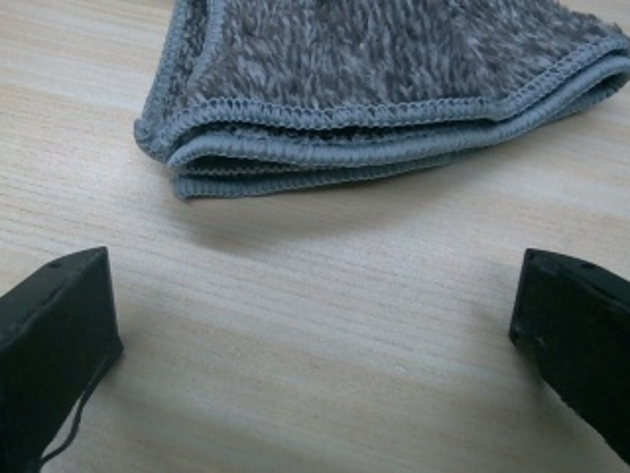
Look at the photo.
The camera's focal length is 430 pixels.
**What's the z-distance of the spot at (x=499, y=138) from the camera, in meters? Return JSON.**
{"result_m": 0.117}

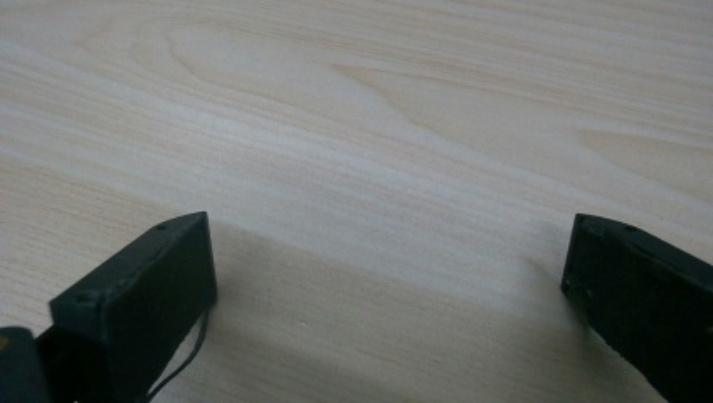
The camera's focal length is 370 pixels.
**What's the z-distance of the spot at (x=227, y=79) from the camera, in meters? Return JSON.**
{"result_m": 0.133}

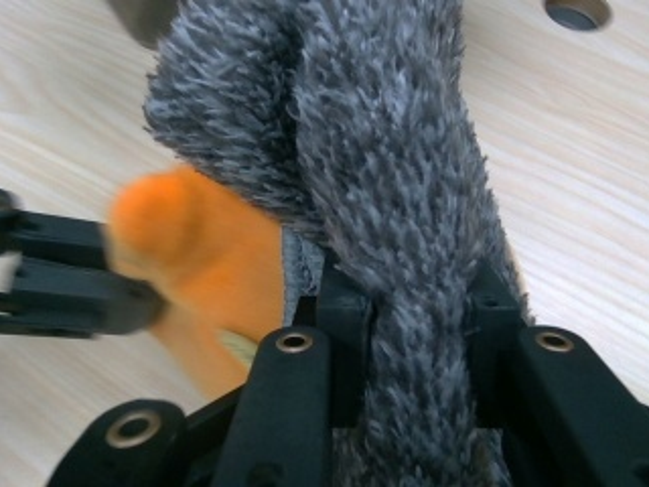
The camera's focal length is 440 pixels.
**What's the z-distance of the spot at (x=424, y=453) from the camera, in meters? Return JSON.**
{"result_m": 0.071}

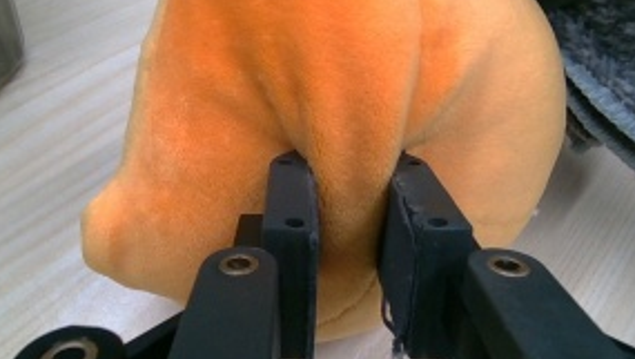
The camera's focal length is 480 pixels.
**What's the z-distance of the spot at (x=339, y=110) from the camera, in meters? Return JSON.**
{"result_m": 0.089}

